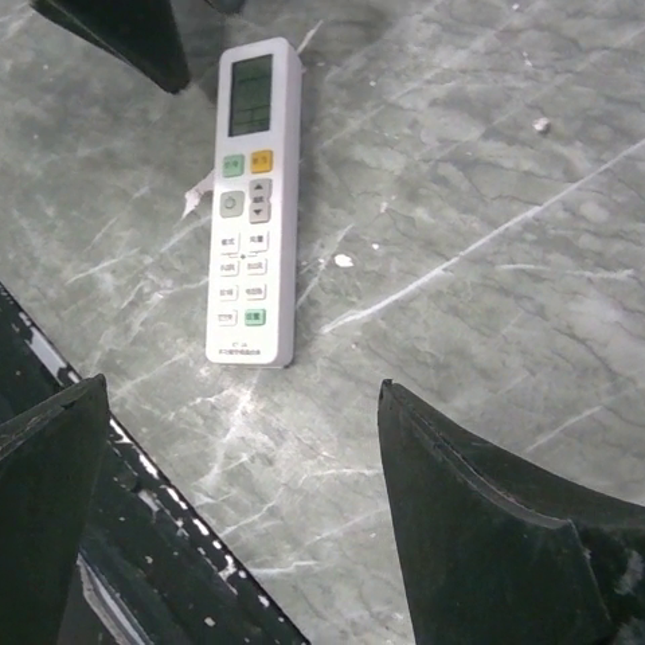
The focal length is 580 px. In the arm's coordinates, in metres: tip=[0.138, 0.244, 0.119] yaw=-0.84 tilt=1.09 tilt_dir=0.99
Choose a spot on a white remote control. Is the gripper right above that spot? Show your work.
White remote control: pixel (250, 328)
Spot straight below the gripper: (366, 401)
Error right in the image ≈ -0.044 m
Error up in the image ≈ 0.032 m
Image right, in the arm's axes = (cos(yaw), sin(yaw)) = (cos(-0.84), sin(-0.84)) = (0.667, -0.745)
Image up, in the arm's axes = (-sin(yaw), cos(yaw)) = (0.745, 0.667)
Move = error right × image right + error up × image up = -0.044 × (0.667, -0.745) + 0.032 × (0.745, 0.667) = (-0.006, 0.054) m
New position = tip + move = (0.138, 0.244) + (-0.006, 0.054) = (0.132, 0.298) m
Distance to move = √((-0.006)² + 0.054²) = 0.054 m
Lined up (within 0.02 m)? 0.054 ≥ 0.02, so no
